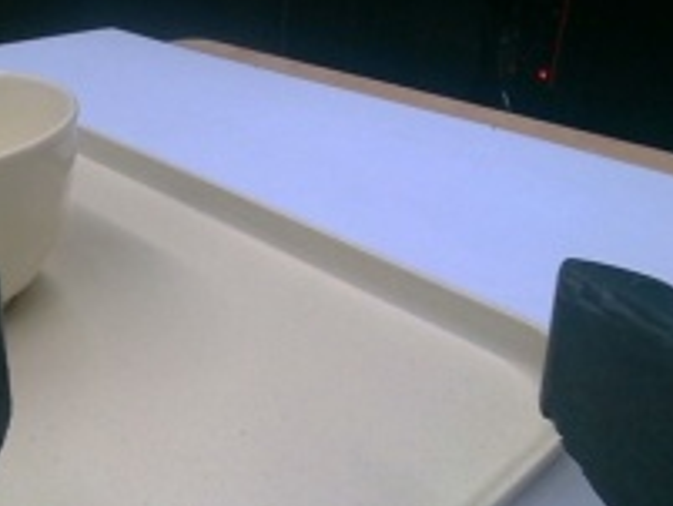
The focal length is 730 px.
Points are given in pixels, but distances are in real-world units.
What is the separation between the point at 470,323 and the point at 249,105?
0.270m

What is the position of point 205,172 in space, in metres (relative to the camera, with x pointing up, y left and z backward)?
(0.040, 0.066, -0.357)

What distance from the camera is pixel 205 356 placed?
217 millimetres

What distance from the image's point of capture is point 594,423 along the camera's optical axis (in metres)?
0.093

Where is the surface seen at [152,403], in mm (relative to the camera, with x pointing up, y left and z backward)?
(-42, 51, -196)

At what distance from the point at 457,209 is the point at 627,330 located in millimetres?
251

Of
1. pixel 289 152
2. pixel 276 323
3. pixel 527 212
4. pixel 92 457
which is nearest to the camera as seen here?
pixel 92 457

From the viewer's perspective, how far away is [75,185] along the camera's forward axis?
324 mm

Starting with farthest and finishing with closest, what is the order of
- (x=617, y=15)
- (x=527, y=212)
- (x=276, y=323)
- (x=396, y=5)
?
(x=617, y=15) > (x=396, y=5) > (x=527, y=212) > (x=276, y=323)

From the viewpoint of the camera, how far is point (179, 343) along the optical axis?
222 mm

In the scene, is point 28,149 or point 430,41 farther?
point 430,41

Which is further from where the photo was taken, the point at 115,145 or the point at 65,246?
the point at 115,145

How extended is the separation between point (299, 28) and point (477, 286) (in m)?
1.440

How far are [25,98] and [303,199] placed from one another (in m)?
0.133

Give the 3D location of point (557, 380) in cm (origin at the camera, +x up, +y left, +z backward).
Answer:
(-1.7, -2.8, -10.0)

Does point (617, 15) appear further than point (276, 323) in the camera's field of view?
Yes

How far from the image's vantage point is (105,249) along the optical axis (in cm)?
27.2

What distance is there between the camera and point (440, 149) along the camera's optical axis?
1.322ft

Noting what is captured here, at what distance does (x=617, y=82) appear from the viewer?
185.8cm

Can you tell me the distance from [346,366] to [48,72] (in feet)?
1.336

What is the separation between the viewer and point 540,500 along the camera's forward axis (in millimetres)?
182

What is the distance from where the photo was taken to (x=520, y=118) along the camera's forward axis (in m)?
0.535

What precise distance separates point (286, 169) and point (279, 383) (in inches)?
6.95
